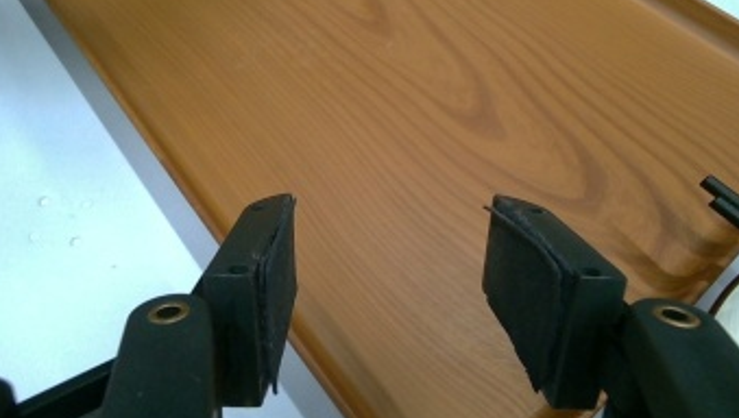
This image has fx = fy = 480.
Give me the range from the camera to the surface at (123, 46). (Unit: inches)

The camera is 8.1 in from the surface at (123, 46).

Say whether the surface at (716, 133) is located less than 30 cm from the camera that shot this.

yep

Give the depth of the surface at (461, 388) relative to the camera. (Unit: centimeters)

Close to 14.3 cm.

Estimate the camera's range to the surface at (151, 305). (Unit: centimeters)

I'd say 6.9 cm.

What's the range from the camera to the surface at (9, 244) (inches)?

Roughly 6.1 in from the viewpoint.

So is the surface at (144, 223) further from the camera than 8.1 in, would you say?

nope

